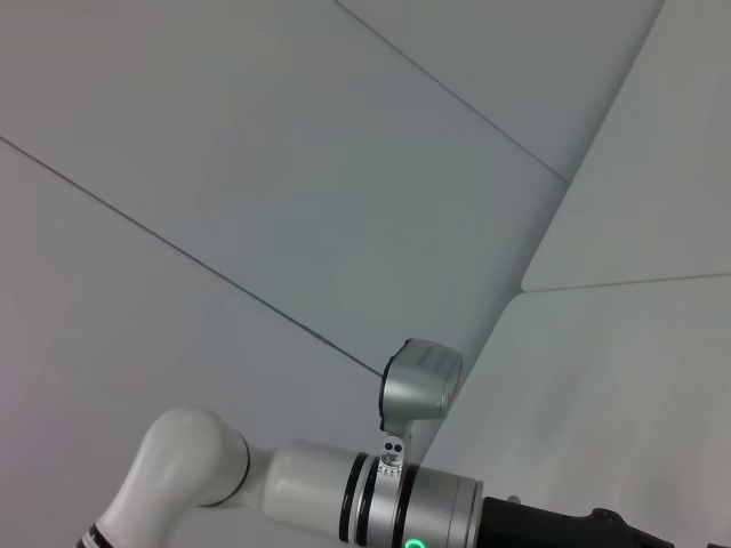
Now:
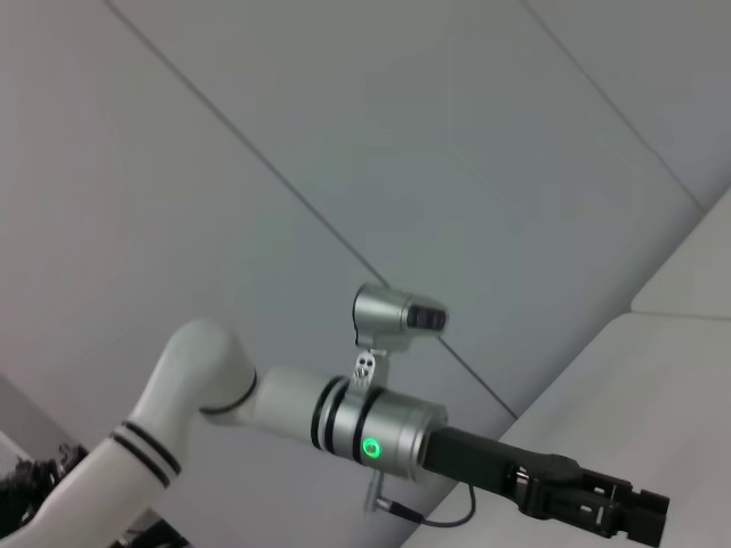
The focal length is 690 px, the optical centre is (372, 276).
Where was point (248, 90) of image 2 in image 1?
[109, 164]
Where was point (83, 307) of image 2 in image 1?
out of view
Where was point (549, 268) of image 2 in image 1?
[442, 268]
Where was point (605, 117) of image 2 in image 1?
[459, 116]
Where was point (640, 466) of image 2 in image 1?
[560, 439]
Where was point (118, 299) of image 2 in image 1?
[23, 404]
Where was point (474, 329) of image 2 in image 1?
[387, 342]
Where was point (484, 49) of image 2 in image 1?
[333, 77]
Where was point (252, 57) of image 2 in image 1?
[106, 131]
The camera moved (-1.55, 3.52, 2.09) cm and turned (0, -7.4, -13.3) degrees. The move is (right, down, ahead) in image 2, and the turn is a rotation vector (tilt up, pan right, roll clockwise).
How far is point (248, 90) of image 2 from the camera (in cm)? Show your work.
In image 1: (109, 164)
Lens distortion: small
With the camera's turn undone = (109, 164) rotated by (0, 7.4, 13.3) degrees = (237, 123)
Disparity in y = 123 - 90 = 33 px
Pixels from centre = 123 - 276 = -153 px
Depth = (focal length * move down - pixels from centre * move ahead) / disparity = (690 * 3.52 - (-153) * 2.09) / 33 = (2428.8 - (-319.77)) / 33 = 2748.57 / 33 = 83.3 cm
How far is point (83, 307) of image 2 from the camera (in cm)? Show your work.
In image 1: out of view, so can't triangulate
Depth by eye ~ 81.4 cm
